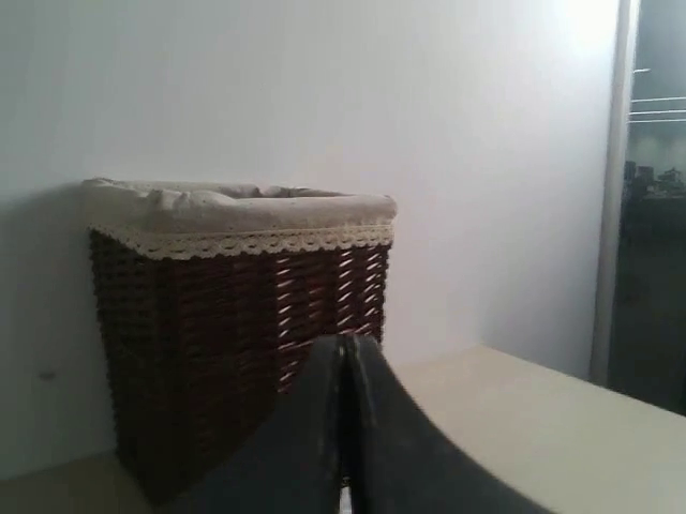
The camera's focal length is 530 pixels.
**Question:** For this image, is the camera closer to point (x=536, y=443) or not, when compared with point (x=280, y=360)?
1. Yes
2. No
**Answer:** 2

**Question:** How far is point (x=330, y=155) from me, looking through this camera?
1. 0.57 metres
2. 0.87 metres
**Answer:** 2

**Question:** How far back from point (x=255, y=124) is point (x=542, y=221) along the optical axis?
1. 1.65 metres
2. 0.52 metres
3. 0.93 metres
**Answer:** 2

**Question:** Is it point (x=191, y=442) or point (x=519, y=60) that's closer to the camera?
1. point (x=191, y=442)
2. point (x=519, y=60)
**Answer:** 1

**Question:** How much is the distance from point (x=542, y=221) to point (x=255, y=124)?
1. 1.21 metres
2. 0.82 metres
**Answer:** 2

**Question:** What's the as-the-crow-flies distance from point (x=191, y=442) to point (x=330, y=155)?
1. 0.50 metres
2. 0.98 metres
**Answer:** 1

